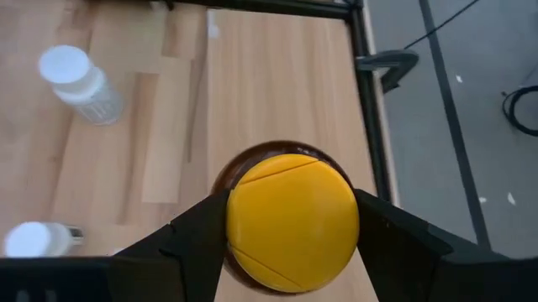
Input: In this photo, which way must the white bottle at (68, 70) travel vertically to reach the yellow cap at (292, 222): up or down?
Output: down
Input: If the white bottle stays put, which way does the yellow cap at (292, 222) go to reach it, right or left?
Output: left
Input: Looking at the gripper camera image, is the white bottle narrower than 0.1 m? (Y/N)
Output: Y
